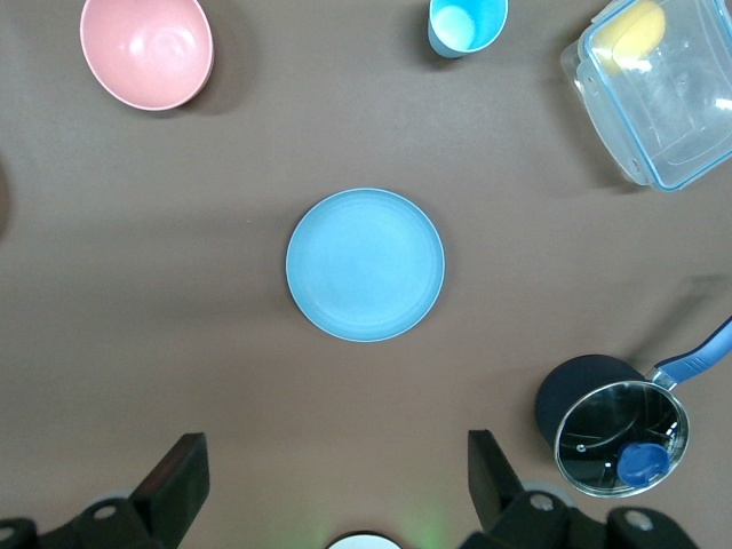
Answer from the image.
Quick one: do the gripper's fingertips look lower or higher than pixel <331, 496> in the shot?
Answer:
higher
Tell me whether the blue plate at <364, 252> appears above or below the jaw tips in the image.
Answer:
above
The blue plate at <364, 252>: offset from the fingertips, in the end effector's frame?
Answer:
9 millimeters right; 42 millimeters up; 424 millimeters forward
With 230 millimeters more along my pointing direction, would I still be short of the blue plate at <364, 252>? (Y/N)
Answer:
Y
